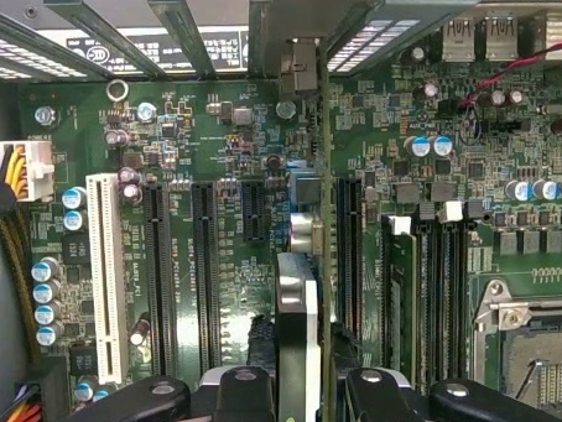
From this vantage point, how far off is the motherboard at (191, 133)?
20 cm
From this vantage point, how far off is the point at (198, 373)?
22 cm
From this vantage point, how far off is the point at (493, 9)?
18 cm
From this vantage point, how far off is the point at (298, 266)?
15 cm
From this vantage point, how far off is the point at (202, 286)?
21 cm
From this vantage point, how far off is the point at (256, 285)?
21 cm
